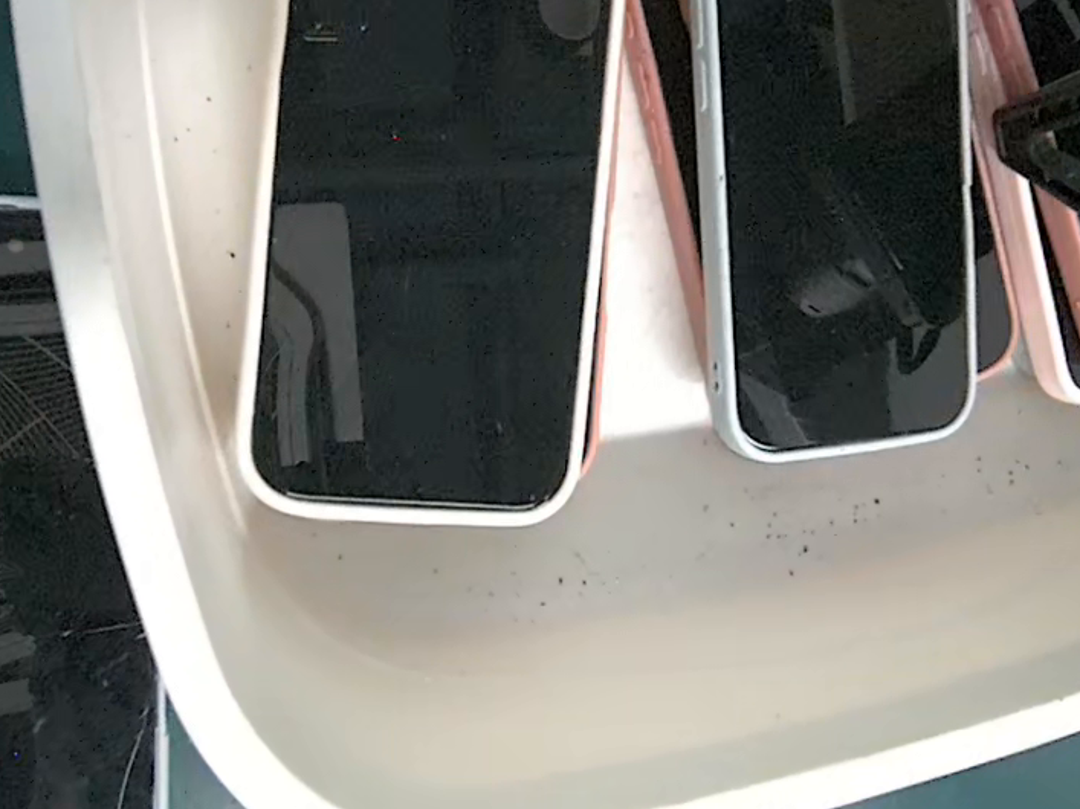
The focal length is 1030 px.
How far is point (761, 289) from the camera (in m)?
0.243
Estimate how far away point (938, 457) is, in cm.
30.5
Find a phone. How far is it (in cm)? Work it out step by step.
Location: (423, 306)
Endpoints: (268, 120), (608, 148)
Size in pixels = sqrt((608 - 268)^2 + (148 - 120)^2) = 341 px
Physical size: about 7.2 cm
Distance = focal length * physical size / size in pixels = 1030 * 7.2 / 341 = 21.7 cm
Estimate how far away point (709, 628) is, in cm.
27.2
